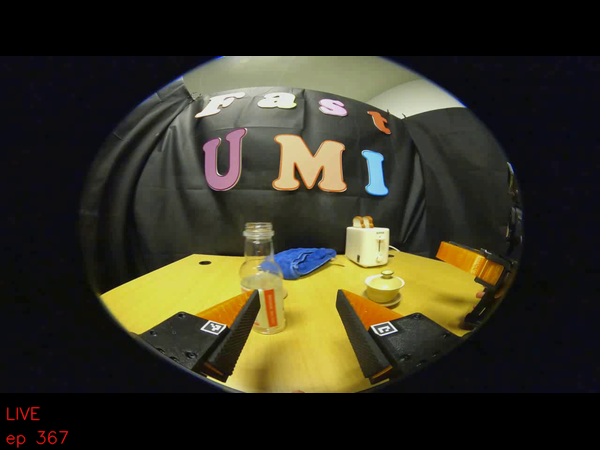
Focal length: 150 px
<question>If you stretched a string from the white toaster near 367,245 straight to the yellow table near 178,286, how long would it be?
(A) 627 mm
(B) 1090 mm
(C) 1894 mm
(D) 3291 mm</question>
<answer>A</answer>
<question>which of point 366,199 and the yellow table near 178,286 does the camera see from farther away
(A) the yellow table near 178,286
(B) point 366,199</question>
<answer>B</answer>
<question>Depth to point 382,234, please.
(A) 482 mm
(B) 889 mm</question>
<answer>A</answer>
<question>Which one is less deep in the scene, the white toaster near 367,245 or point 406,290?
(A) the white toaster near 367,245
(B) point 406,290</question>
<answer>B</answer>
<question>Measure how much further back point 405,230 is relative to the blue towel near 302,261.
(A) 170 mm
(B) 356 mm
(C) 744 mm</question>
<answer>A</answer>
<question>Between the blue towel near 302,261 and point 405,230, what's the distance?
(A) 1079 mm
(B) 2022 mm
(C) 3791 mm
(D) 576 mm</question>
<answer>D</answer>
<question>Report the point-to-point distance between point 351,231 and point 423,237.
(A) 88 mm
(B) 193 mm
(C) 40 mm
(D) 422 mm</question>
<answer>D</answer>
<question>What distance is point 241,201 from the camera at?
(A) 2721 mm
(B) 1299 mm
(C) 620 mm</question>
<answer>C</answer>
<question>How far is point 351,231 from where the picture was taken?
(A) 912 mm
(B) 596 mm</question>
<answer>B</answer>
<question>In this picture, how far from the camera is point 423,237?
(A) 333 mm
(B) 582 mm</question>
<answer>B</answer>
